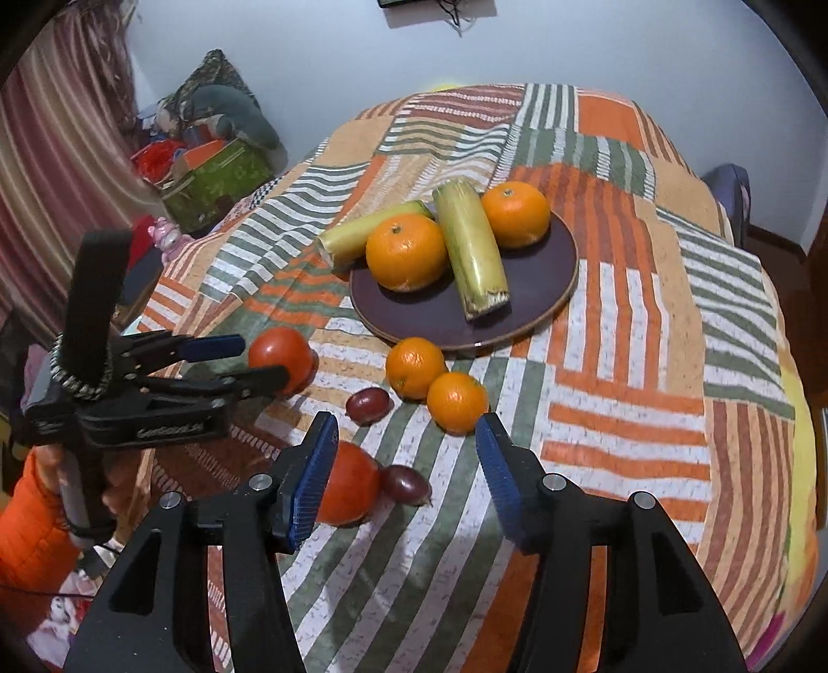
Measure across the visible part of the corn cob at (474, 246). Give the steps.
Physical size ≈ 3.4 cm
Edge pixels: (448, 254), (495, 240)
Size in pixels = √((495 - 448)² + (254 - 240)²) = 49 px
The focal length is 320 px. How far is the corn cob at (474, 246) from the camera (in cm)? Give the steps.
Depth = focal length × physical size / size in pixels = 320 × 3.4 / 49 = 22.2 cm
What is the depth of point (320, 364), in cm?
23.6
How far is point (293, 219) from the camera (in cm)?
40.2
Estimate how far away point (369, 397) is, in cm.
18.8
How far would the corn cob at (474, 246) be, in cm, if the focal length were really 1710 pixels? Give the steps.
Depth = focal length × physical size / size in pixels = 1710 × 3.4 / 49 = 118.7 cm
